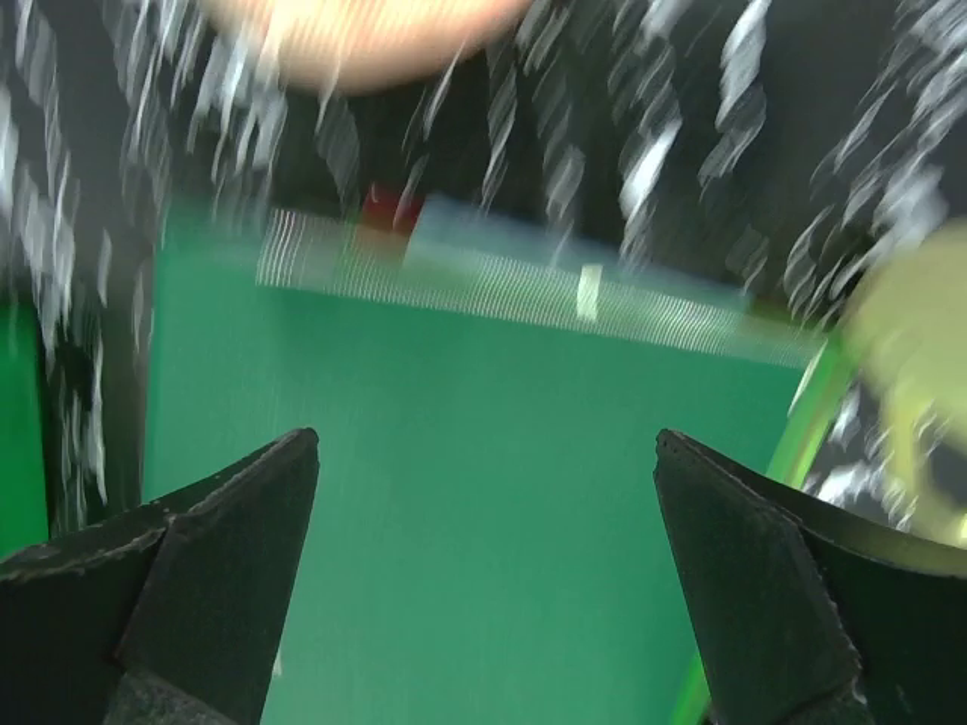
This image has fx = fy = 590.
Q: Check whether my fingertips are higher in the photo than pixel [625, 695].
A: yes
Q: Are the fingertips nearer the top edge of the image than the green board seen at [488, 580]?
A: yes
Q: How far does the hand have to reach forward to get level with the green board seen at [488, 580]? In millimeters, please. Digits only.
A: 25
